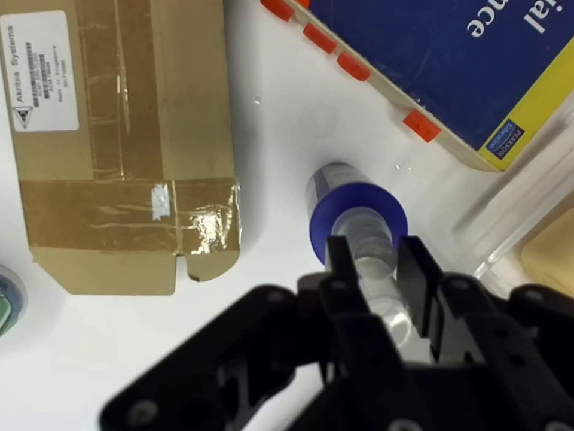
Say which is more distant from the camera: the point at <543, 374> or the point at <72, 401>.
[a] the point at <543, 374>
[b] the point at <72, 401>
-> b
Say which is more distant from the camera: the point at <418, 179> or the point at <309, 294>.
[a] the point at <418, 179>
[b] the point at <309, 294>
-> a
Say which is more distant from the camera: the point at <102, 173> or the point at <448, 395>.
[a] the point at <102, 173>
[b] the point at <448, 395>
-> a
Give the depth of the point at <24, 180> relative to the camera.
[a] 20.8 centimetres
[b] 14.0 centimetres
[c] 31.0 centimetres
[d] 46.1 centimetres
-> c
